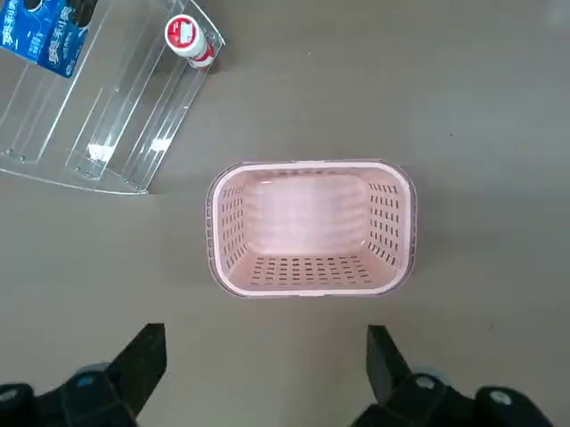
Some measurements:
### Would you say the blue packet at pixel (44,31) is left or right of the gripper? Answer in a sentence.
To line up with the blue packet at pixel (44,31), the gripper must shift left.

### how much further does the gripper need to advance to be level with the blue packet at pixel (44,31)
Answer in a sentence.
For the fingertips to be even with the blue packet at pixel (44,31), the arm must advance 0.250 m.

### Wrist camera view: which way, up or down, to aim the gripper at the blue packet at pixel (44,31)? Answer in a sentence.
Judging by the wrist camera, the tool tip reaches alignment with the blue packet at pixel (44,31) by moving up.

